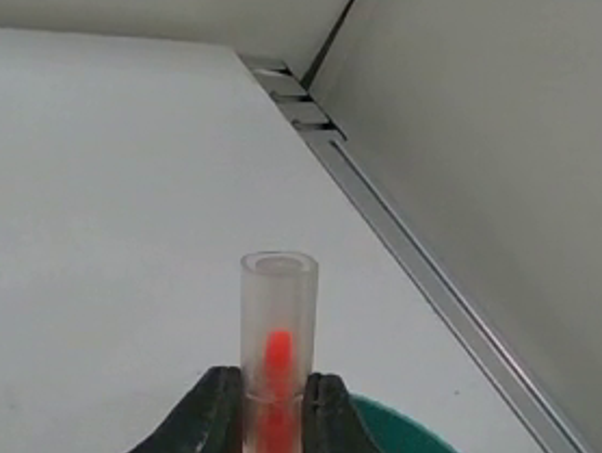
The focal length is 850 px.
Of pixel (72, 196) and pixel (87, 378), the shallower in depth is pixel (87, 378).
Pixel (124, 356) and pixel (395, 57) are 37.0 cm apart.
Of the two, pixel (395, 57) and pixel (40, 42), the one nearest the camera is pixel (40, 42).
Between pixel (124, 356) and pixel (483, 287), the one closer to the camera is pixel (124, 356).
